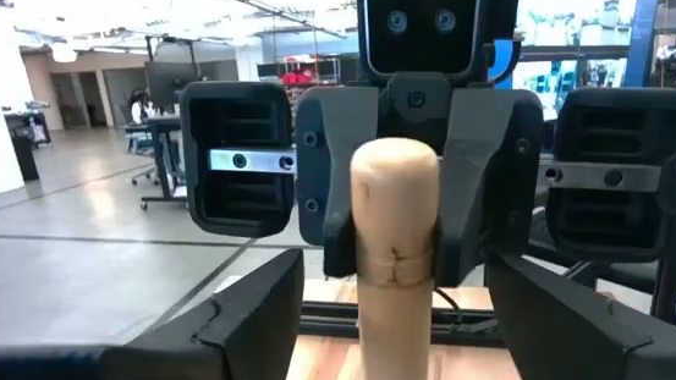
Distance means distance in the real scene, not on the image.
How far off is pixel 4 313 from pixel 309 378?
2840 mm

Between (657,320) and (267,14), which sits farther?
(267,14)

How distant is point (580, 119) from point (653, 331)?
9.9 cm

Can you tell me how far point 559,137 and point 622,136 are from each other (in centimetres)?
2.2

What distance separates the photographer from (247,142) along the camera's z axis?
0.543ft

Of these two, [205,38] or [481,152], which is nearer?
[481,152]

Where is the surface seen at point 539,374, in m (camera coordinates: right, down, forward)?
(0.042, 0.038, 0.079)

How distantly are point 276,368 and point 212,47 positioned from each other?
5.76m

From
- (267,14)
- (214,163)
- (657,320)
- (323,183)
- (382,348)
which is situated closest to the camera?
(657,320)

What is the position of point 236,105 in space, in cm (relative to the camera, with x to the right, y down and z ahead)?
(-4.0, -3.3, 16.0)

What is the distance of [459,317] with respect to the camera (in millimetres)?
632

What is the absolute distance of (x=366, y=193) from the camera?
0.264 ft

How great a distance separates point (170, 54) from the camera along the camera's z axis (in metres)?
5.19

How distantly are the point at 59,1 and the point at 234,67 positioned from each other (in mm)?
2274

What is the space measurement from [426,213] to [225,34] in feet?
18.80

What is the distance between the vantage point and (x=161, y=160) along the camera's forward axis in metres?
4.25

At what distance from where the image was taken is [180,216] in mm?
4073

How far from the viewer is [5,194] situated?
5490 mm

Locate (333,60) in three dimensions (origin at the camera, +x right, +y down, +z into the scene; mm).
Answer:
(-57, -1685, 5191)

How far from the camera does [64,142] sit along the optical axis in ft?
20.02

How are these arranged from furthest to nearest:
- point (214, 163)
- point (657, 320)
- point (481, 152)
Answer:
point (214, 163)
point (481, 152)
point (657, 320)

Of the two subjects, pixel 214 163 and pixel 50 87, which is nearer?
pixel 214 163

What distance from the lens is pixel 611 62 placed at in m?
1.01
